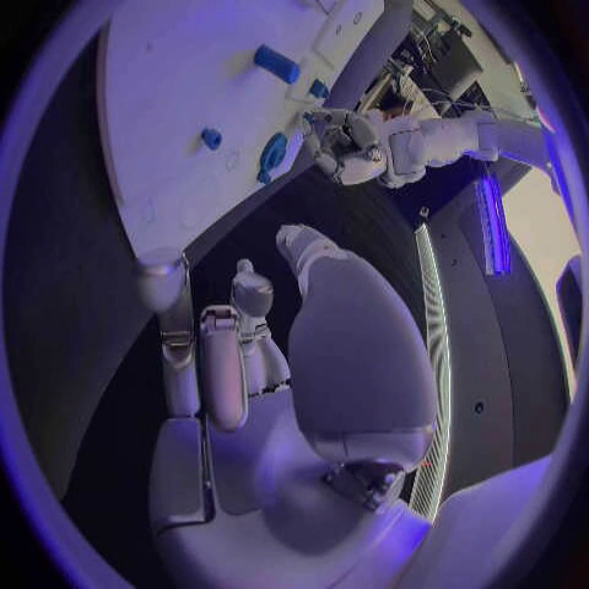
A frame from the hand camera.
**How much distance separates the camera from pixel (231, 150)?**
157 millimetres

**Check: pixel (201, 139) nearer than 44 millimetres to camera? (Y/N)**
N

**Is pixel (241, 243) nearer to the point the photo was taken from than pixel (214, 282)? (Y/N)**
N

